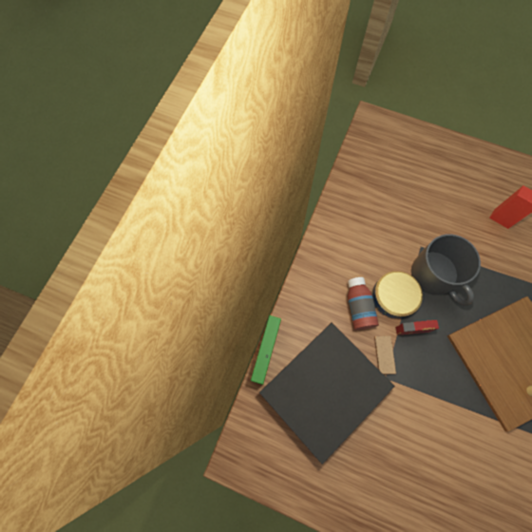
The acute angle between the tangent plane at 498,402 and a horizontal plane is 1 degree.
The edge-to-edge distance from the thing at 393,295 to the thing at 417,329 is 14 millimetres.
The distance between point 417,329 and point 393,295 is 70 millimetres.
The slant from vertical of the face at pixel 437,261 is 90 degrees.
